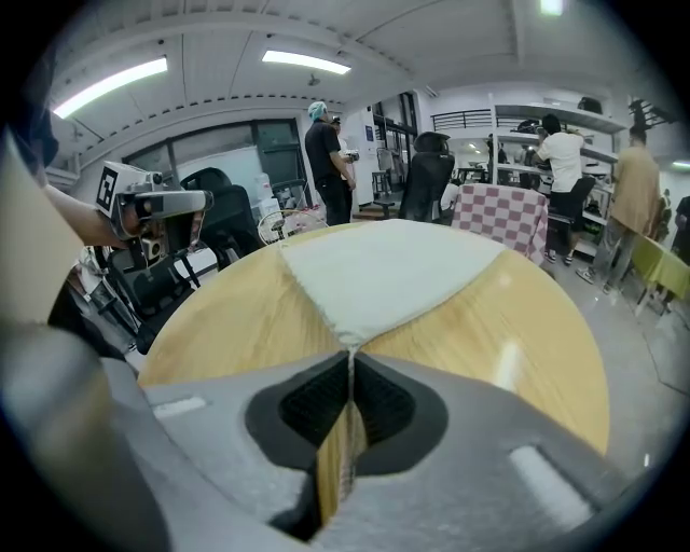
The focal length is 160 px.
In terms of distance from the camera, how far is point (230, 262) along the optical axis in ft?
3.29

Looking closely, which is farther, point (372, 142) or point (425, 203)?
point (372, 142)

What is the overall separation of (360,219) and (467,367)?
3679 mm

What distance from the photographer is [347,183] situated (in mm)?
1541

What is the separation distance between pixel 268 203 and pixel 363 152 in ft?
9.83

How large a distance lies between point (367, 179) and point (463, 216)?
10.634ft

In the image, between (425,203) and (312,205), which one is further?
(312,205)

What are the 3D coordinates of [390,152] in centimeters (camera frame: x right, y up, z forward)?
(130.4, 368.3, 432.3)

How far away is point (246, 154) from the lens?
103.73 inches

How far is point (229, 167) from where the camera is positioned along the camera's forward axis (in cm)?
253.9

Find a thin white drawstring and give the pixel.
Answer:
(350, 346)

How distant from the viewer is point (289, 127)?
289.6 cm

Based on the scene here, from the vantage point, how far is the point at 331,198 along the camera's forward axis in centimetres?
151.8

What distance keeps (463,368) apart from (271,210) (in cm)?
327.3

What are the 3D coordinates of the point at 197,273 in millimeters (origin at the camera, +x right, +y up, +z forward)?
(-2799, -35, 2398)

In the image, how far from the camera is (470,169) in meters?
3.08

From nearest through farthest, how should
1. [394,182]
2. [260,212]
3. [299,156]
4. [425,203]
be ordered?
[425,203] → [260,212] → [299,156] → [394,182]

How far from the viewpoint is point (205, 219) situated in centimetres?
78.0
